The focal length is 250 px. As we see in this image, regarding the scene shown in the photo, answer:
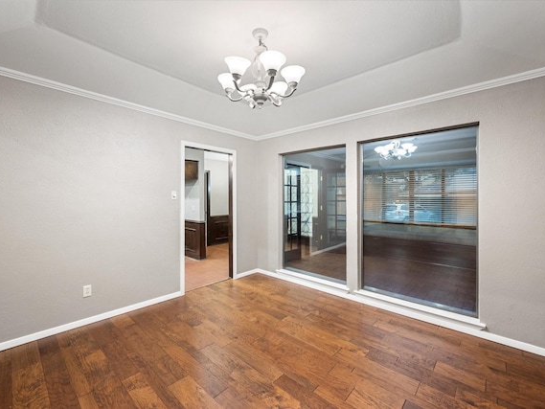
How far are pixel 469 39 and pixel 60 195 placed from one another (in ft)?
12.8

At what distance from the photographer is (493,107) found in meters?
2.52

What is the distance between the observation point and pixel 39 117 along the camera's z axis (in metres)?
2.37

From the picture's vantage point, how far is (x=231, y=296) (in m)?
3.51

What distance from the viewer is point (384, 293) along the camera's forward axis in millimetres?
3303

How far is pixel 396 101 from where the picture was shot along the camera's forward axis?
117 inches

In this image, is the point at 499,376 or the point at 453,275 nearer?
the point at 499,376

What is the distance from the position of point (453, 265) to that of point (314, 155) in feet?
8.37

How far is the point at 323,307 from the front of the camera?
3.19 meters

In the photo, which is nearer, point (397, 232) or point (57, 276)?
point (57, 276)

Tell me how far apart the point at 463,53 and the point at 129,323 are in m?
4.14

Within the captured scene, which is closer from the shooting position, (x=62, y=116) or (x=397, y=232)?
(x=62, y=116)

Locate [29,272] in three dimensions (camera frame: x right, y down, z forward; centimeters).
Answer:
(-232, 65, 234)

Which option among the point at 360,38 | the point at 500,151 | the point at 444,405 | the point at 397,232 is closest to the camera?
the point at 444,405

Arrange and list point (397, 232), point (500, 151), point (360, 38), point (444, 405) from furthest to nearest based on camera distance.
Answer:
point (397, 232), point (500, 151), point (360, 38), point (444, 405)

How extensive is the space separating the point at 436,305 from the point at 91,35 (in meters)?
4.27

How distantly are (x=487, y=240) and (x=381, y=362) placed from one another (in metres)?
1.59

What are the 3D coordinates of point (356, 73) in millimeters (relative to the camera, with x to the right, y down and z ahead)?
(862, -1346, 2616)

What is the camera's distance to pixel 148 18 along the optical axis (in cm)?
180

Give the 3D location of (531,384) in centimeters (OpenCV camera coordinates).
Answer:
(191, 133, 193)

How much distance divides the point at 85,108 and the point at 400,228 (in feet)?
13.2

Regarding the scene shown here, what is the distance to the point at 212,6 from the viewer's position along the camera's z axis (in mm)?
1693

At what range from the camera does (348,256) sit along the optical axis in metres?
3.51
